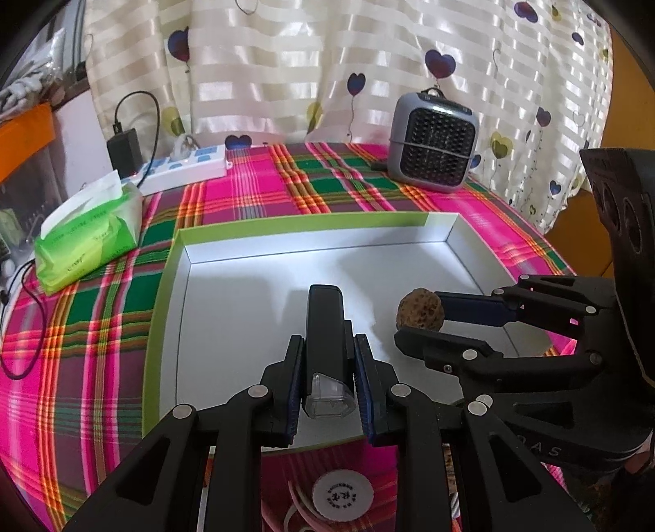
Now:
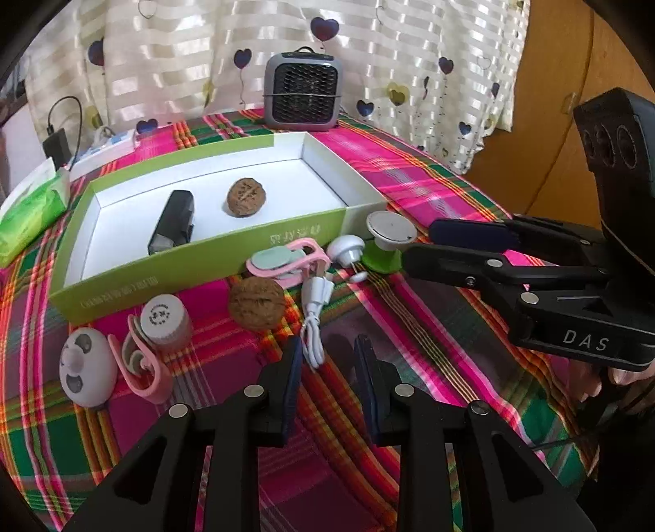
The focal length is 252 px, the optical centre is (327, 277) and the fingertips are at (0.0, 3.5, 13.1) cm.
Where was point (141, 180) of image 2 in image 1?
[250, 242]
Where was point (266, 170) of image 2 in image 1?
[408, 252]
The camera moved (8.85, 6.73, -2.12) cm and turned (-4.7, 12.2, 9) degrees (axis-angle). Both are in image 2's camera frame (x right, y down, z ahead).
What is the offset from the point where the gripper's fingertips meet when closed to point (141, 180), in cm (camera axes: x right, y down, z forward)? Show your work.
In image 1: (250, 242)
Lens distortion: too large to triangulate
Estimated depth ≈ 18.6 cm
Right of the camera ≈ -18.5 cm
Down from the camera ≈ -9.6 cm
Offset = (right, down, depth) − fingertips = (-18.5, -9.6, 18.6) − (0.0, 3.5, 13.1) = (-18.5, -13.1, 5.5) cm
Is that point where the fingertips would close? no
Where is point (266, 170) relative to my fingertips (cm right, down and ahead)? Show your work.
In image 1: (408, 252)
Lens distortion: too large to triangulate
Estimated depth ≈ 24.1 cm
Right of the camera ≈ -6.4 cm
Down from the camera ≈ -11.2 cm
Offset = (right, down, depth) − fingertips = (-6.4, -11.2, 24.1) − (0.0, 3.5, 13.1) = (-6.4, -14.7, 11.0) cm
Is that point where the fingertips would close? no
